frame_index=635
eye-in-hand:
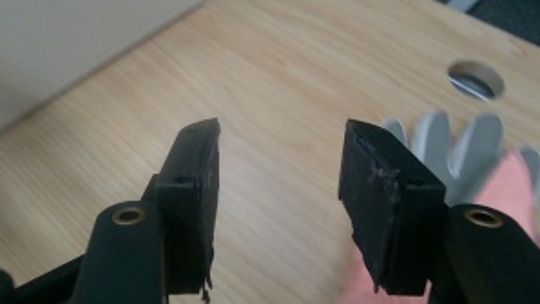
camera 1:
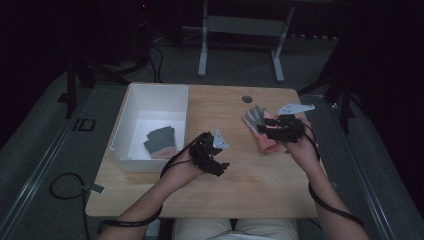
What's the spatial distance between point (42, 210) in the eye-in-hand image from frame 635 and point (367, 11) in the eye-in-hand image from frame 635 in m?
About 0.356m, straight-line.
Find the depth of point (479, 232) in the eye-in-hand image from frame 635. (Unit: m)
It's 0.067m away.
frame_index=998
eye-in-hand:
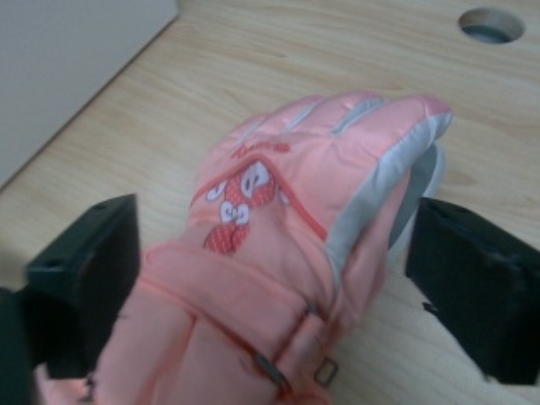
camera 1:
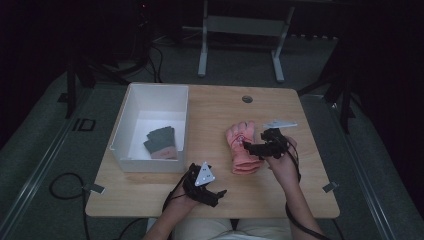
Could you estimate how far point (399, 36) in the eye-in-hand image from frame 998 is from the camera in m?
Approximately 0.322m.
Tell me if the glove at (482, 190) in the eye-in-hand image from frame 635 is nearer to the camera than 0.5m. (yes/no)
Yes
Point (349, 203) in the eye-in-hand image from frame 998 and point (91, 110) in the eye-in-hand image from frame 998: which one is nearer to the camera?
I'd say point (349, 203) in the eye-in-hand image from frame 998.
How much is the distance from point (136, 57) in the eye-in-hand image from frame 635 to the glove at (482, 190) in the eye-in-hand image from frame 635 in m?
0.298m or so.
